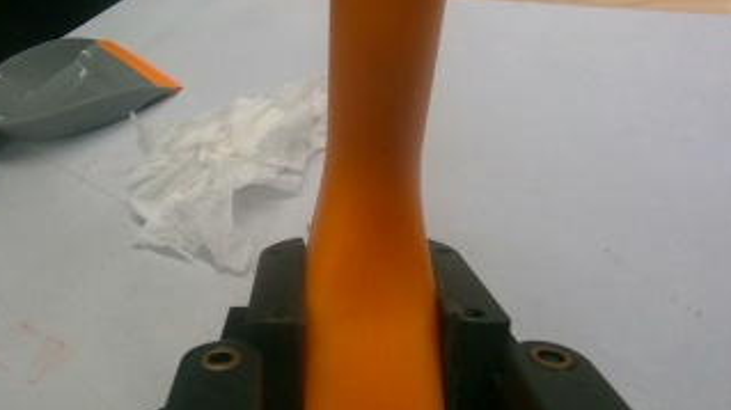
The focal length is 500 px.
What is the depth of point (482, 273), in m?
0.224
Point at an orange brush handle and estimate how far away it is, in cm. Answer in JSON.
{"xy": [374, 379], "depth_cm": 7.4}
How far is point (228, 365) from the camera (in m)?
0.069
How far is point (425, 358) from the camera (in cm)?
7.7
